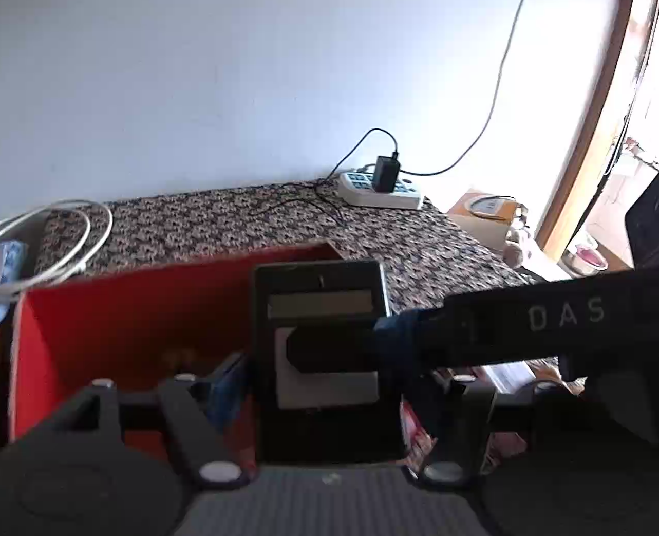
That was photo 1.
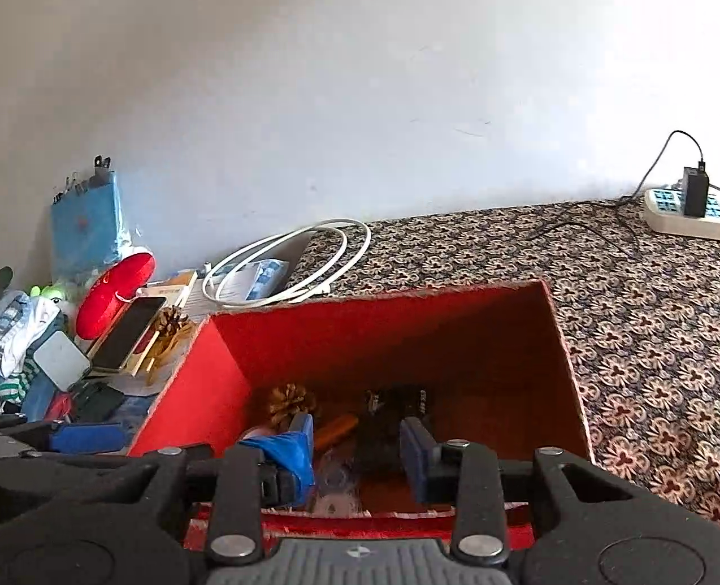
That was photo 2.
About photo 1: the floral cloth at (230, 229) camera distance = 60.1 centimeters.
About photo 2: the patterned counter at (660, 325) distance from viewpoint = 37.7 centimeters.
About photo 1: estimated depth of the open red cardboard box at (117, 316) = 29.7 centimeters.
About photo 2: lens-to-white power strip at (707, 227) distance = 45.1 centimeters.
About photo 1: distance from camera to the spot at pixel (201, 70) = 56.2 centimeters.
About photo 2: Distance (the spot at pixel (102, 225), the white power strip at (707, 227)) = 105.8 centimeters.
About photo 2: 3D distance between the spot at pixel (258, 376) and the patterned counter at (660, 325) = 43.8 centimeters.
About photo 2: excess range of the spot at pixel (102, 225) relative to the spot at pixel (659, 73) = 26.3 centimeters.
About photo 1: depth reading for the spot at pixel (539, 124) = 107.8 centimeters.
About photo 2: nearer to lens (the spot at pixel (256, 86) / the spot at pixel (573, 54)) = The spot at pixel (573, 54).
